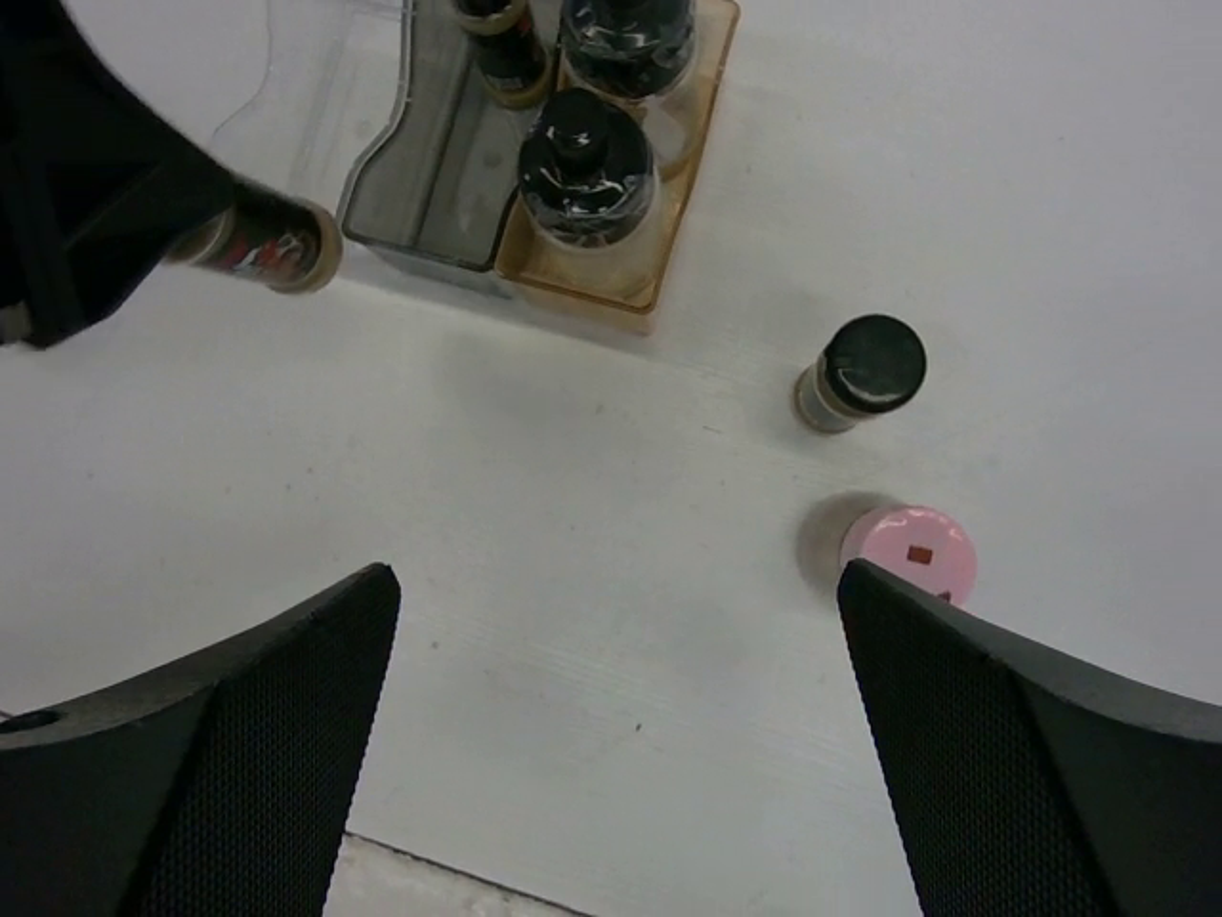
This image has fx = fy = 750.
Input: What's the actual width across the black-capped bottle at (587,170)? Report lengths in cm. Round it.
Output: Roughly 6 cm
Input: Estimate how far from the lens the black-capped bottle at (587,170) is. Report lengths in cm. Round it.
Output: Roughly 30 cm
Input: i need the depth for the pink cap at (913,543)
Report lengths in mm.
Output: Roughly 299 mm
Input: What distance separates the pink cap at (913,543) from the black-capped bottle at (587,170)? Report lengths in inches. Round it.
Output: Roughly 8 in
